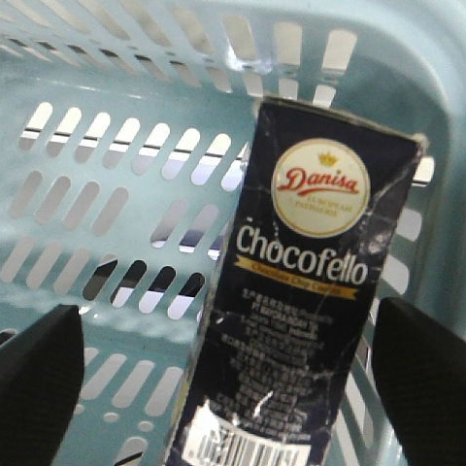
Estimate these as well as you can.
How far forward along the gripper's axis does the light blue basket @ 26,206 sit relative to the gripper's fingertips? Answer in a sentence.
The along-axis distance from the fingertips to the light blue basket @ 26,206 works out to 183 mm.
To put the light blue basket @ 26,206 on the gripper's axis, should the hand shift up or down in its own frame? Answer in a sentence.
In the tool frame, the vertical direction toward the light blue basket @ 26,206 is down.
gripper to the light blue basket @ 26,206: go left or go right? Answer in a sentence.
With the gripper as reference, the light blue basket @ 26,206 sits to the left.
